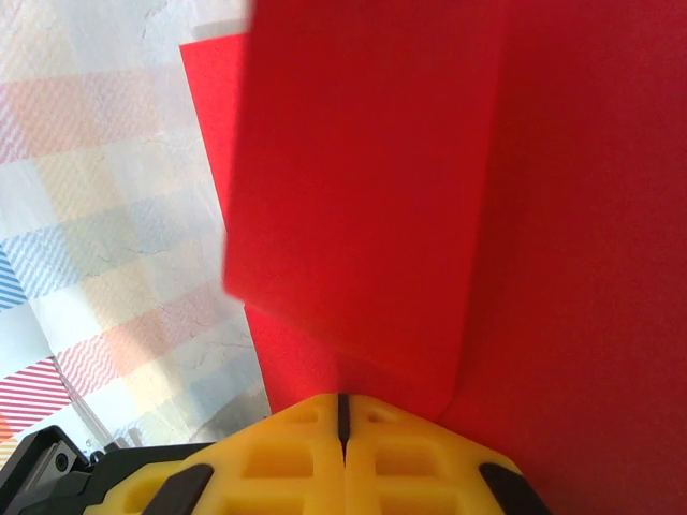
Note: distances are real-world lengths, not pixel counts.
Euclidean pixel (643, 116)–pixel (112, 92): 12.7 centimeters.
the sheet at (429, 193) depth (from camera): 5.7 centimeters.
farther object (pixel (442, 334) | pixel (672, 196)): Pixel (442, 334).
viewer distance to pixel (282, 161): 7.5 centimeters.
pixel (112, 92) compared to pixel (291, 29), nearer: Pixel (291, 29).
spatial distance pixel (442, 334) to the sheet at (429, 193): 2.2 centimeters.
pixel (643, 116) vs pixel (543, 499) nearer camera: Pixel (643, 116).
